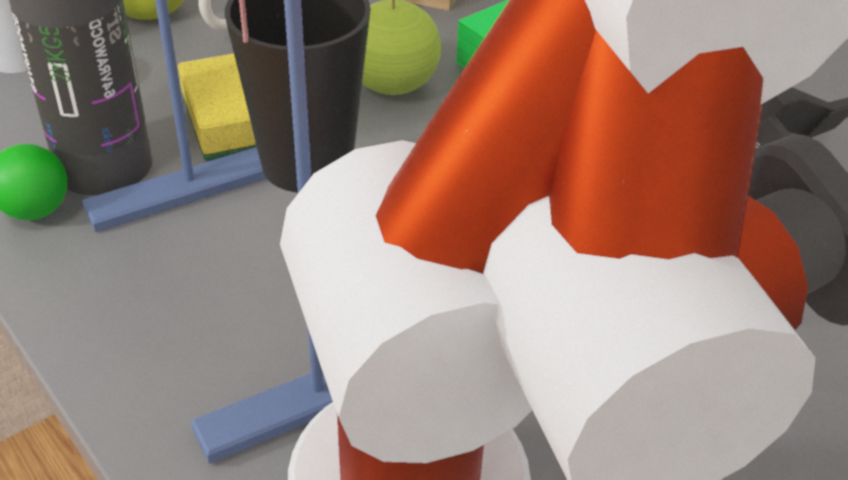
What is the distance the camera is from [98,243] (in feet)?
2.622

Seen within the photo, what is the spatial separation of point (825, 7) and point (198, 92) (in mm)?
584

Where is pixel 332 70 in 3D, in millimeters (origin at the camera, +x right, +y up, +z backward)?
(-50, 93, -598)

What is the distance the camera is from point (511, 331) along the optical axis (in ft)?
1.461

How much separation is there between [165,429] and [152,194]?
0.215 meters

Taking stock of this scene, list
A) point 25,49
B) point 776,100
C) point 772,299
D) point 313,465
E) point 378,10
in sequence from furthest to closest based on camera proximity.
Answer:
point 378,10
point 25,49
point 313,465
point 776,100
point 772,299

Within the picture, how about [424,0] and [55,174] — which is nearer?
[55,174]

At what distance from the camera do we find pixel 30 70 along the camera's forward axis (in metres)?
0.774

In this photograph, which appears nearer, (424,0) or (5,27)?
(5,27)

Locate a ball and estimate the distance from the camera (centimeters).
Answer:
[30, 182], 77.8 centimeters

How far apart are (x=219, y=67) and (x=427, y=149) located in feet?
1.587

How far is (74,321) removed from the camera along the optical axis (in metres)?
0.742

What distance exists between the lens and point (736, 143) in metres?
0.412

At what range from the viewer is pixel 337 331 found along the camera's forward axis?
473 millimetres

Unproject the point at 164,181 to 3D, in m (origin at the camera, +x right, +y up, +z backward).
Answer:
(-0.200, 0.045, -0.834)

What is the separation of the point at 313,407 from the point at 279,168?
151mm

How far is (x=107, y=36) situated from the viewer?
2.488 ft

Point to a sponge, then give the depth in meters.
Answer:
(216, 106), 0.868 meters

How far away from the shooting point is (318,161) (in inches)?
25.41
